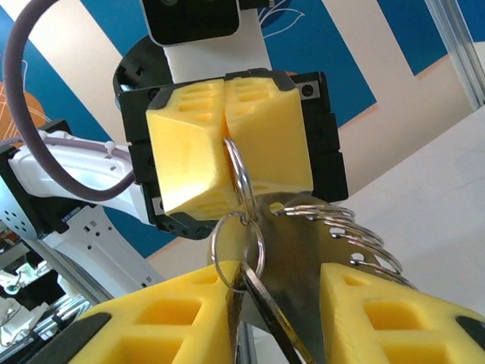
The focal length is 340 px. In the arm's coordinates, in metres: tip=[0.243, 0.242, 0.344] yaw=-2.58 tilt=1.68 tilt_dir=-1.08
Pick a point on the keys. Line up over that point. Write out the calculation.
Keys: at (291, 290)
Where the gripper would land: (281, 277)
Error right in the image ≈ 0.001 m
Error up in the image ≈ -0.003 m
Image right, in the arm's axes = (cos(yaw), sin(yaw)) = (cos(-2.58), sin(-2.58)) = (-0.846, -0.533)
Image up, in the arm's axes = (-sin(yaw), cos(yaw)) = (0.533, -0.846)
Move = error right · image right + error up · image up = 0.001 · (-0.846, -0.533) + (-0.003) · (0.533, -0.846) = (-0.002, 0.002) m
Goal = tip + move = (0.243, 0.242) + (-0.002, 0.002) = (0.241, 0.244) m
Distance to move = √((-0.002)² + 0.002²) = 0.003 m
Already lined up (within 0.02 m)? 0.003 < 0.02, so yes
